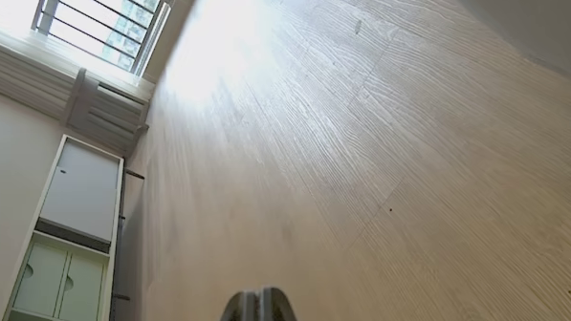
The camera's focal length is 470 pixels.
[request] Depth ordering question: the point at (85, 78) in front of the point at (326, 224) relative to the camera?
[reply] Nope
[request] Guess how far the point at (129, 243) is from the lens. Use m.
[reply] Estimated at 2.47 metres.
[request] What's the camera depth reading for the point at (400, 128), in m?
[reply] It's 0.87 metres away.
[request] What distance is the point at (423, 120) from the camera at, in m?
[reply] The camera is 0.82 metres from the point at (423, 120).
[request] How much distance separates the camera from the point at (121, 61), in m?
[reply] The camera is 3.91 metres from the point at (121, 61).
